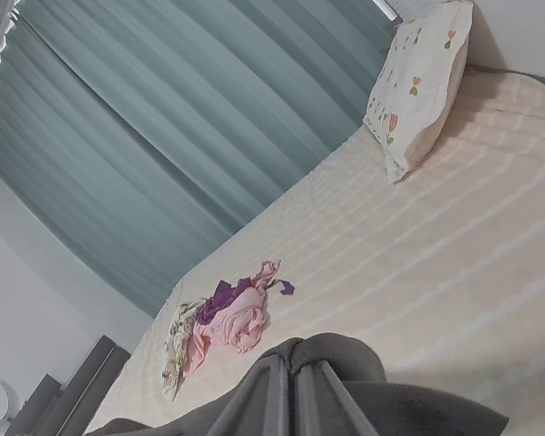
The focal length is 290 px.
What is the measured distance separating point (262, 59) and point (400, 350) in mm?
1560

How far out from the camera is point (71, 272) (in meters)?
2.632

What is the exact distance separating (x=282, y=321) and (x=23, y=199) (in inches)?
129.79

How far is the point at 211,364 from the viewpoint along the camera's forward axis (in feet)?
2.367

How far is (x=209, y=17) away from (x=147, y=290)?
243.3 cm

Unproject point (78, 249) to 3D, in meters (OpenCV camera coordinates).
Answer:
(-2.004, 0.333, 2.695)

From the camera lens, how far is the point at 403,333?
0.353 meters

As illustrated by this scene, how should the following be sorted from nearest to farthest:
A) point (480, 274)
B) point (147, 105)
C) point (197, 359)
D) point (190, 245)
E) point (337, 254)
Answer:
point (480, 274), point (337, 254), point (197, 359), point (147, 105), point (190, 245)

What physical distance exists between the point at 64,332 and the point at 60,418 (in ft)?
2.718

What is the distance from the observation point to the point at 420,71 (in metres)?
0.558

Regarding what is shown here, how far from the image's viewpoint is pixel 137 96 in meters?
1.727

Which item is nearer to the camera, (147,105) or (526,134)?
(526,134)

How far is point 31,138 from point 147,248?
4.792 feet

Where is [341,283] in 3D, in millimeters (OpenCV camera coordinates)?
(133, 127, 550)

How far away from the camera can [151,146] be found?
6.309ft

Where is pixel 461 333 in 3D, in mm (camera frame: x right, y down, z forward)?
(213, 133, 283)

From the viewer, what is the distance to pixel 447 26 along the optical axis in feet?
1.574

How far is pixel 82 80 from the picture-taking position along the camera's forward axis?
174.8 centimetres

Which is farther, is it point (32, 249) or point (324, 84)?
point (32, 249)

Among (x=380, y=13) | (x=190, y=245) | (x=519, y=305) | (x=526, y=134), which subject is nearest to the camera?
(x=519, y=305)

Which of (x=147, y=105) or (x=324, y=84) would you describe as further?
(x=147, y=105)

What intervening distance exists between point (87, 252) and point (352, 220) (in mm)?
2884

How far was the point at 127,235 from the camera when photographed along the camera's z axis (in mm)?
2404
